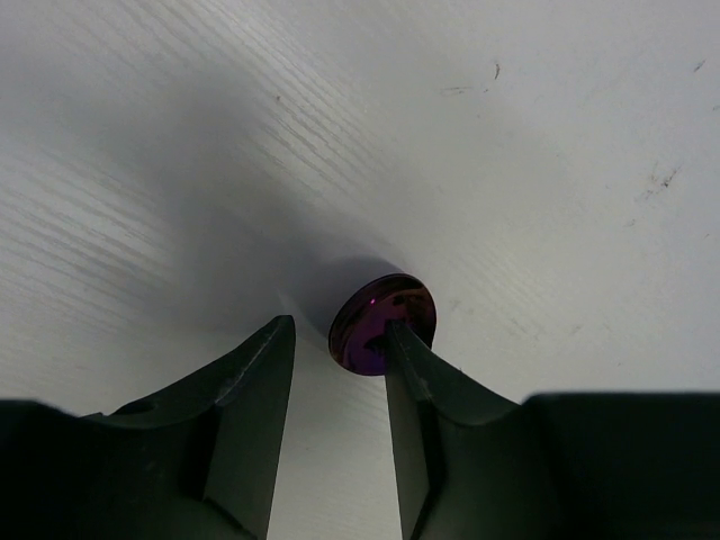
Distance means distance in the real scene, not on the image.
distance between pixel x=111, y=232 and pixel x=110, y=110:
0.03 metres
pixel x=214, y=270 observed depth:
0.14 metres
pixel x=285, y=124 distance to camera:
0.13 metres
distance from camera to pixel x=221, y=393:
0.08 metres
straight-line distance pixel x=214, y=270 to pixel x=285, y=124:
0.05 metres
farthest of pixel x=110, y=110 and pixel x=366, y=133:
pixel x=366, y=133
